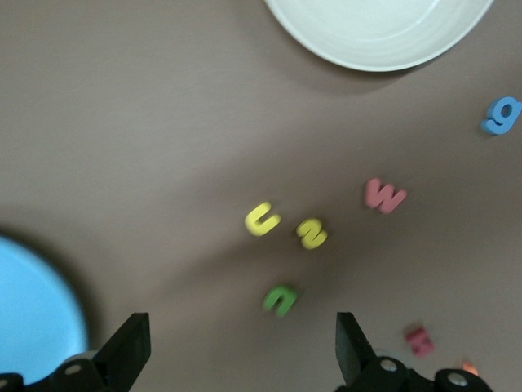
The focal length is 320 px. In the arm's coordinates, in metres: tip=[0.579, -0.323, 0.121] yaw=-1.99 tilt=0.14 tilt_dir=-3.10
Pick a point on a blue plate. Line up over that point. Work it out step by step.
Blue plate: pixel (42, 322)
Where the gripper would land: (243, 239)
Offset right in the picture ≈ -0.176 m
Offset up in the picture ≈ -0.064 m
Picture right, in the arm's axes = (cos(yaw), sin(yaw)) = (cos(-1.99), sin(-1.99)) = (-0.407, -0.913)
Picture up, in the arm's axes = (-sin(yaw), cos(yaw)) = (0.913, -0.407)
Move = offset right · picture right + offset up · picture up = -0.176 · (-0.407, -0.913) + (-0.064) · (0.913, -0.407) = (0.013, 0.187) m
Target = tip + move = (0.579, -0.323) + (0.013, 0.187) = (0.592, -0.136) m
Length of the move = √(0.013² + 0.187²) = 0.187 m
Lined up before the move (within 0.02 m)? 0.187 ≥ 0.02, so no
